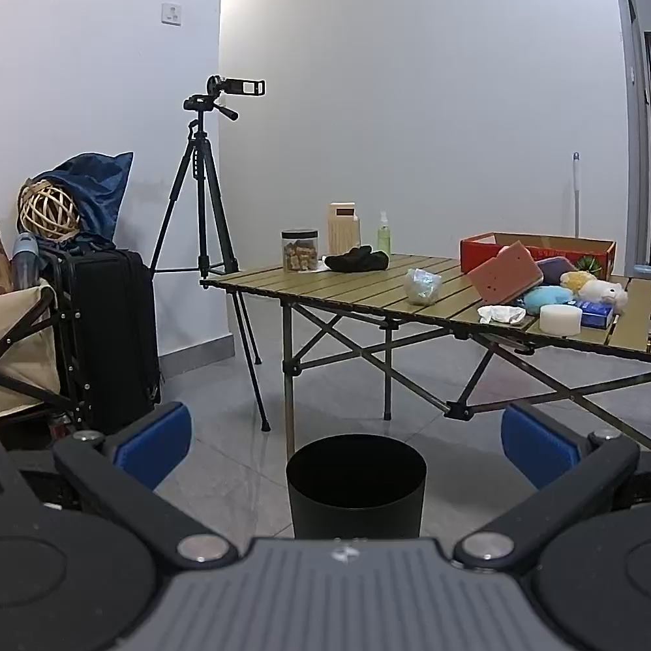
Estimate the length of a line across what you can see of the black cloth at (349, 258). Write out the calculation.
Actual size: about 14.4 cm
Opposite edges: (325, 260), (387, 257)
Size in the image = sqrt((387 - 325)^2 + (260 - 257)^2) = 62 px
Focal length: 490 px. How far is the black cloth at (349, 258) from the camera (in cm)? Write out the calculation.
Distance from the camera = focal length * actual size / size in the image = 490 * 14.4 / 62 = 113.8 cm
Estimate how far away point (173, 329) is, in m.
1.78
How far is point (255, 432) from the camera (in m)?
1.35
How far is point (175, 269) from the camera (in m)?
1.73
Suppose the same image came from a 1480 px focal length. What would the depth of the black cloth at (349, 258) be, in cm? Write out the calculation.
Distance from the camera = focal length * actual size / size in the image = 1480 * 14.4 / 62 = 343.7 cm
